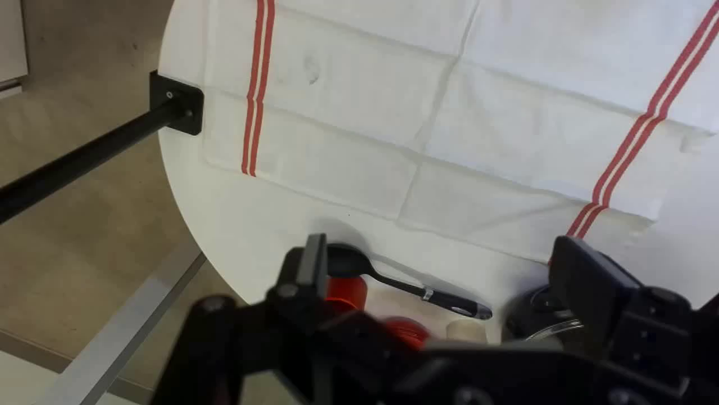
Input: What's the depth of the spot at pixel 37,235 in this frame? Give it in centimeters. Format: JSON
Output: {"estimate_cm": 205.6}
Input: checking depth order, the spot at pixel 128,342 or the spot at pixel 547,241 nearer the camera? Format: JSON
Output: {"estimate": "spot at pixel 547,241"}
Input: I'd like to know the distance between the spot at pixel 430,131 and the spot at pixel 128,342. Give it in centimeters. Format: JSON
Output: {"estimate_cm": 84.3}
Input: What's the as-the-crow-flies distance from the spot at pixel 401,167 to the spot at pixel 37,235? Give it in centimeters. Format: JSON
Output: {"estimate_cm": 221.4}
